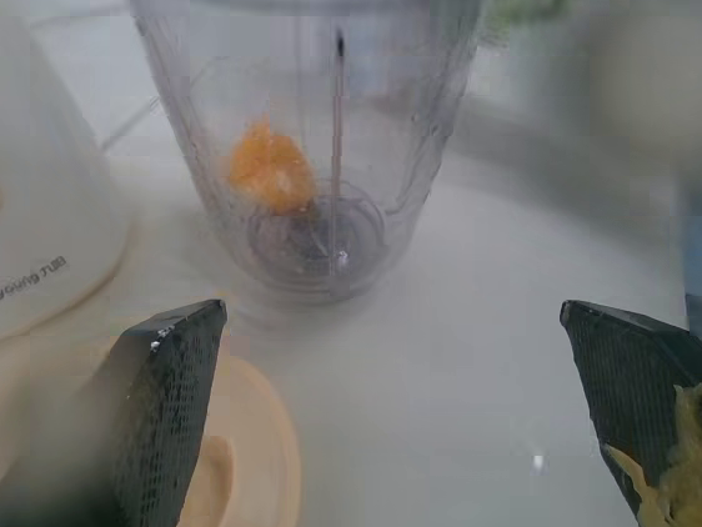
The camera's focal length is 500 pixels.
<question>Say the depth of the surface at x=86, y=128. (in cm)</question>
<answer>Its depth is about 24.0 cm.</answer>
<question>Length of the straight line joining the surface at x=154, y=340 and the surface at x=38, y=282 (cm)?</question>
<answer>~20.5 cm</answer>
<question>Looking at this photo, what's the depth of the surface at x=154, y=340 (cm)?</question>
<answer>Roughly 7.0 cm.</answer>
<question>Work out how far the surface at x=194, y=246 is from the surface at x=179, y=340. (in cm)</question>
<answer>Around 21.0 cm.</answer>
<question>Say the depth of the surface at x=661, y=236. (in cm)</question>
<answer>That's 30.4 cm.</answer>
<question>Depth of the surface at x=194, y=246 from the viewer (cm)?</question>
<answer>Looks like 27.6 cm.</answer>
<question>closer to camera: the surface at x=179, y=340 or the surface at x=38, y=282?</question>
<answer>the surface at x=179, y=340</answer>
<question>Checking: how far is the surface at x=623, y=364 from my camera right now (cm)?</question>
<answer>About 7.9 cm from the camera.</answer>
